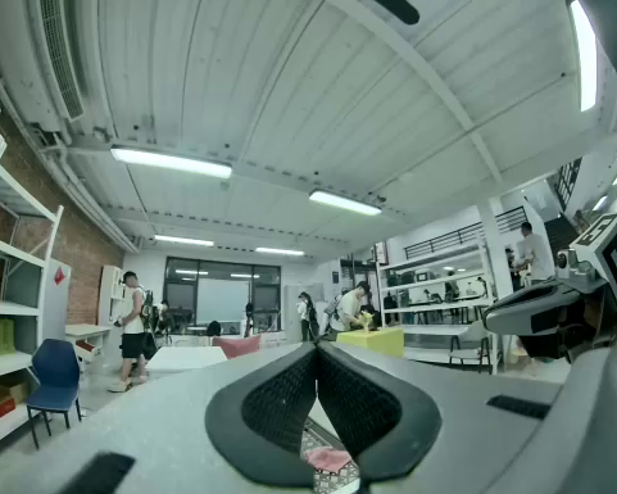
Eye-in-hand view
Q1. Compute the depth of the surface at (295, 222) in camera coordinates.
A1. 12.8 ft

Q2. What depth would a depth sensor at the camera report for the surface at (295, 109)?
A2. 5.1 ft

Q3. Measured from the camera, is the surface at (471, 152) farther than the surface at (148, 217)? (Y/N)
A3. N

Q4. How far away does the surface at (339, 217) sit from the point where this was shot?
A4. 12.3 ft

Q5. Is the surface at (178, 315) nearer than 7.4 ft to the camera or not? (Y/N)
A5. N

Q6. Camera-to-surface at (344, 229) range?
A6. 14.2 ft

